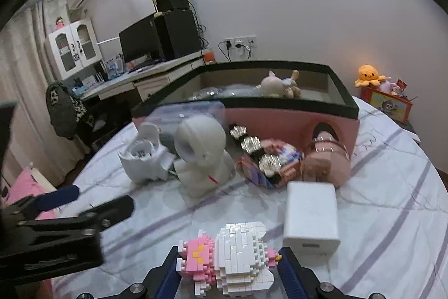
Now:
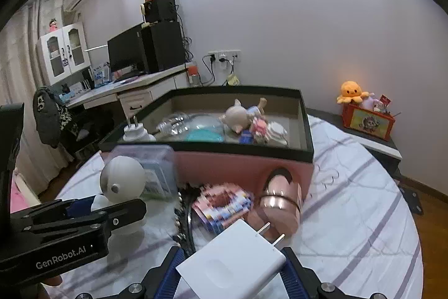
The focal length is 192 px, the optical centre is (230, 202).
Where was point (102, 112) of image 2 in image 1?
[118, 103]
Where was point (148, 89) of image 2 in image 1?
[166, 75]
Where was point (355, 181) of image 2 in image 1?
[390, 145]
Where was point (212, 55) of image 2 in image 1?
[227, 41]
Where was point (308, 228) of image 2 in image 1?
[358, 181]
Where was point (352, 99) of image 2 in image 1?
[370, 82]
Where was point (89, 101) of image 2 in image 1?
[104, 91]
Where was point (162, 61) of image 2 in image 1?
[178, 48]
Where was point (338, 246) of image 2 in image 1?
[388, 198]
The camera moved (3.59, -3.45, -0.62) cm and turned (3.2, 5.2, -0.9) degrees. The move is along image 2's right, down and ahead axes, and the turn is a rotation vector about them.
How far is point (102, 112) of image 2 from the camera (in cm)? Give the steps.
Same point in image 1: (118, 103)
Lens distortion: too large to triangulate
Depth by eye ≈ 143.8 cm
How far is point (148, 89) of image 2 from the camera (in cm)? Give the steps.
Same point in image 1: (166, 75)
Lens distortion: too large to triangulate
Depth by eye ≈ 89.3 cm
